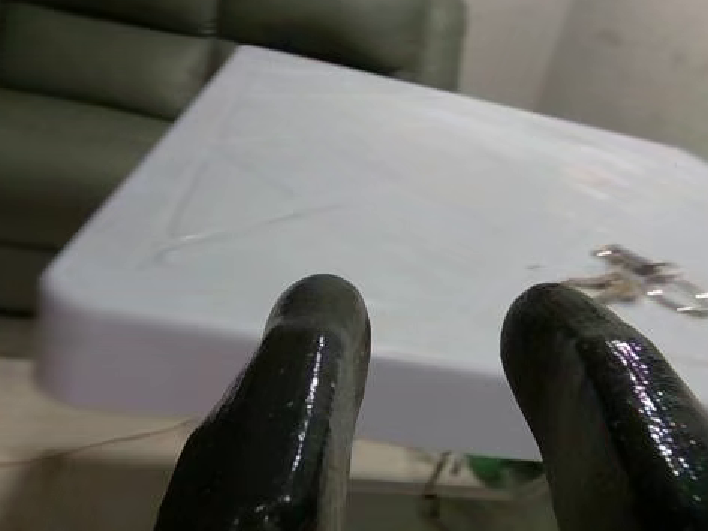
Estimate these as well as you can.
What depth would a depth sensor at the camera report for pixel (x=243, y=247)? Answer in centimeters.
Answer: 29.2 centimetres
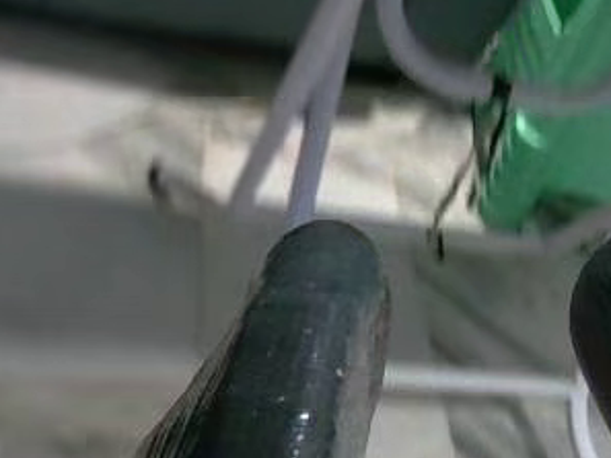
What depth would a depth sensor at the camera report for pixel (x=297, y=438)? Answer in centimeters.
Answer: 6.2 centimetres
